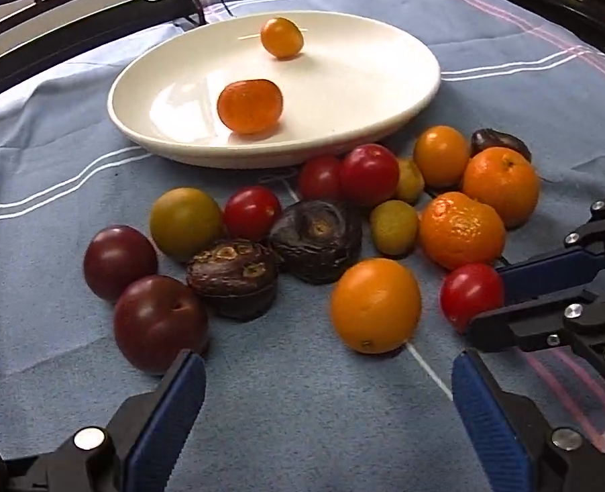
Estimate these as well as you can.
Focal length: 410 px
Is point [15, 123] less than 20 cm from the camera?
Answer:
no
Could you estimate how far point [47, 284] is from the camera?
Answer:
around 20.8 cm
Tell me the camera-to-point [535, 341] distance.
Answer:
around 12.8 cm
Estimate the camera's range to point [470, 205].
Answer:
around 18.4 cm
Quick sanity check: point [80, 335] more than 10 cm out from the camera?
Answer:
yes
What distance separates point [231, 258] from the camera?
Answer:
around 18.6 cm
